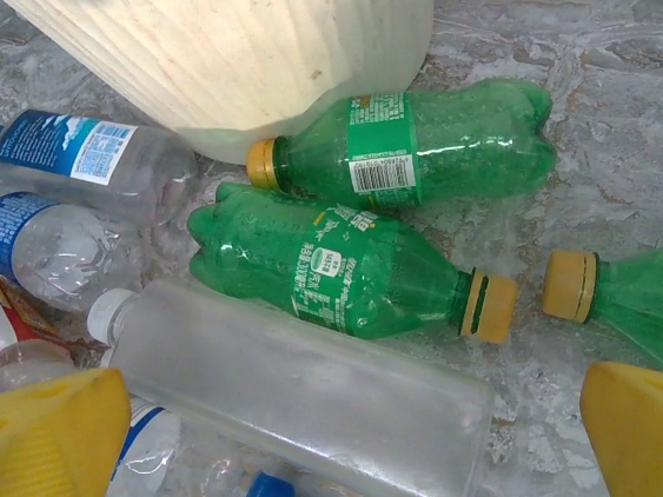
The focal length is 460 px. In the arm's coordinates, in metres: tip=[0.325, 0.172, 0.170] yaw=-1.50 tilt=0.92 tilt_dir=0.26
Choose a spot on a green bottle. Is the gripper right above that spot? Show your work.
Green bottle: at (338, 267)
Spot straight below the gripper: (416, 411)
Error right in the picture ≈ -0.028 m
Error up in the picture ≈ 0.058 m
Picture right, in the arm's axes = (cos(yaw), sin(yaw)) = (cos(-1.50), sin(-1.50)) = (0.071, -0.997)
Picture up, in the arm's axes = (-sin(yaw), cos(yaw)) = (0.997, 0.071)
Move = error right · picture right + error up · picture up = -0.028 · (0.071, -0.997) + 0.058 · (0.997, 0.071) = (0.056, 0.032) m
Target = tip + move = (0.325, 0.172) + (0.056, 0.032) = (0.381, 0.204) m
Length of the move = √(0.056² + 0.032²) = 0.064 m
Lined up (within 0.02 m)? 0.064 ≥ 0.02, so no
